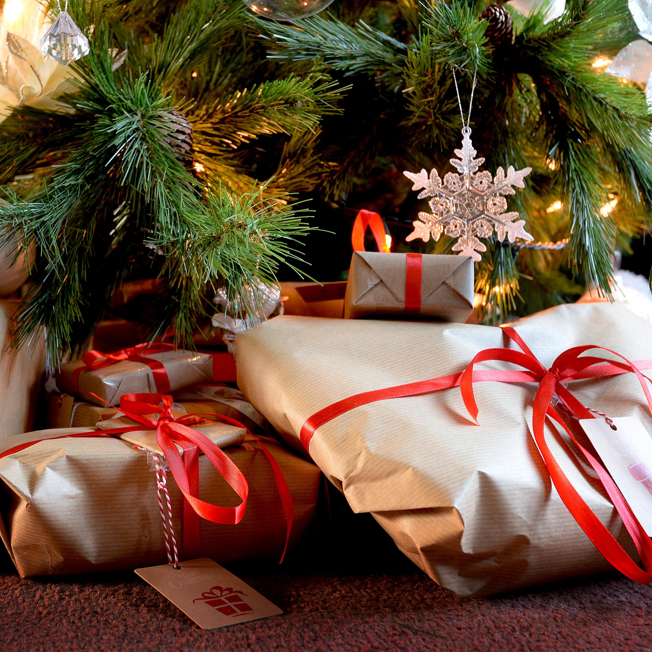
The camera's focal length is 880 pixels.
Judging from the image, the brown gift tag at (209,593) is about 10.1 cm long.
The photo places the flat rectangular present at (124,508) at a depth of 63.2 cm.
